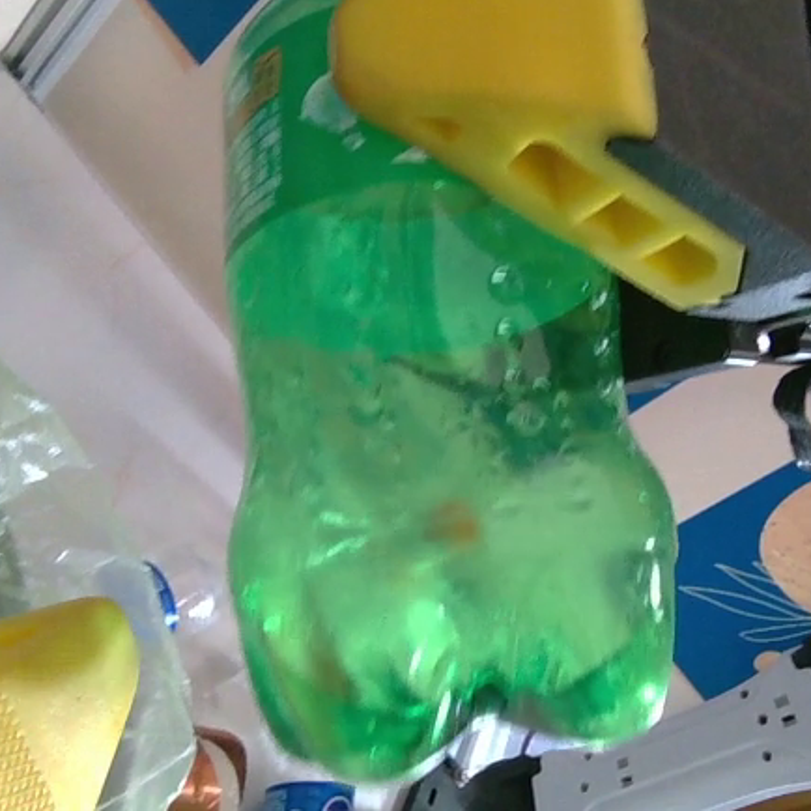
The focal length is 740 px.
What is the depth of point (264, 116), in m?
0.099
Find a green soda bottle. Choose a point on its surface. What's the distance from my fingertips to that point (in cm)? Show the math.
Where the fingertips would meet: pixel (497, 634), depth ≈ 9.4 cm
Green soda bottle: pixel (453, 539), depth ≈ 9.0 cm
Forward = object depth − fingertip depth = 9.0 − 9.4 = -0.4 cm
Right of the fingertips ≈ -0.5 cm
Down from the fingertips ≈ -1.3 cm
Straight-line distance = √(forward² + right² + down²) = √((-0.4)² + (-0.5)² + (-1.3)²) = 1.4 cm
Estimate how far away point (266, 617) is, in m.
0.089
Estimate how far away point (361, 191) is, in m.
0.094
